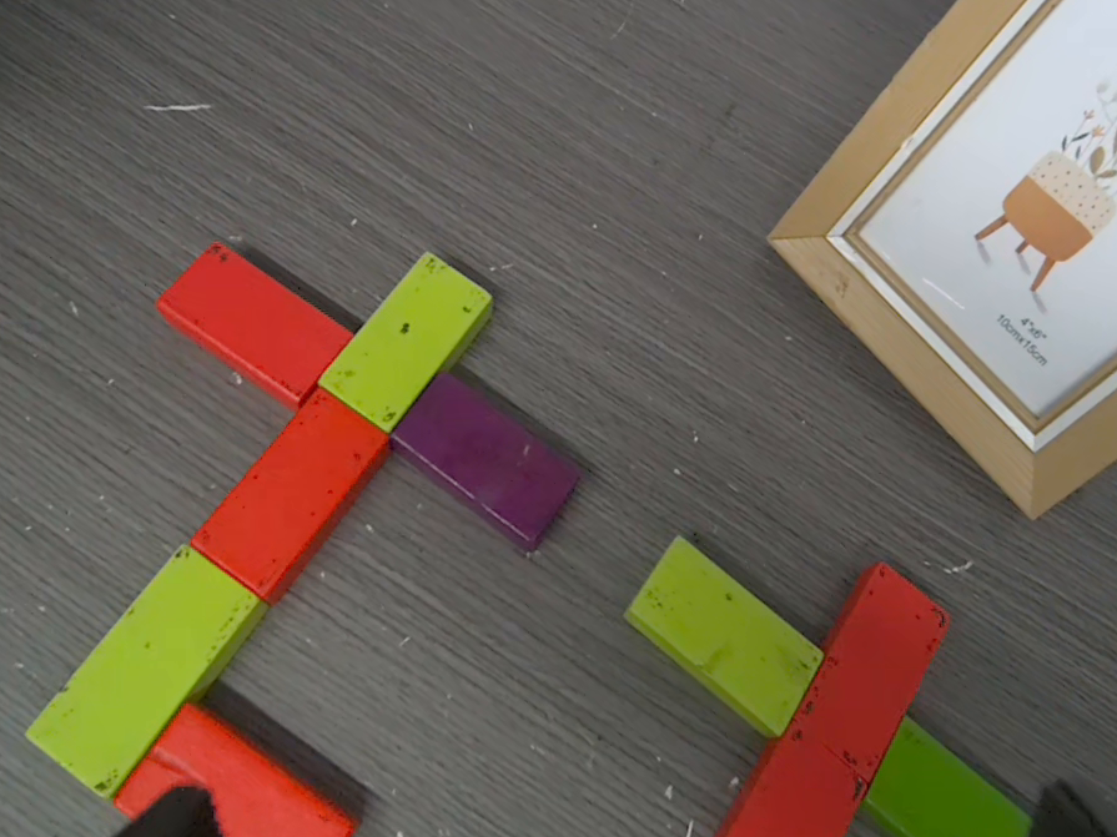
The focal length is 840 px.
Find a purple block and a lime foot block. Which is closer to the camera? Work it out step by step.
Purple block: pixel (464, 440), depth: about 27.9 cm
Lime foot block: pixel (165, 654), depth: about 24.1 cm
Compare the depths: 24.1 < 27.9
Answer: lime foot block
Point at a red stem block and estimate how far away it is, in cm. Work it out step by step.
Position in the image: (780, 835)
Opposite edges: (769, 746), (865, 795)
Size in the image = sqrt((865 - 769)^2 + (795 - 746)^2) = 108 px
Physical size: about 3.2 cm
Distance = focal length * physical size / size in the image = 840 * 3.2 / 108 = 24.9 cm
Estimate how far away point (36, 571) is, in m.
0.259
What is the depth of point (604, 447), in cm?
30.2
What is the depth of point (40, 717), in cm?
23.0
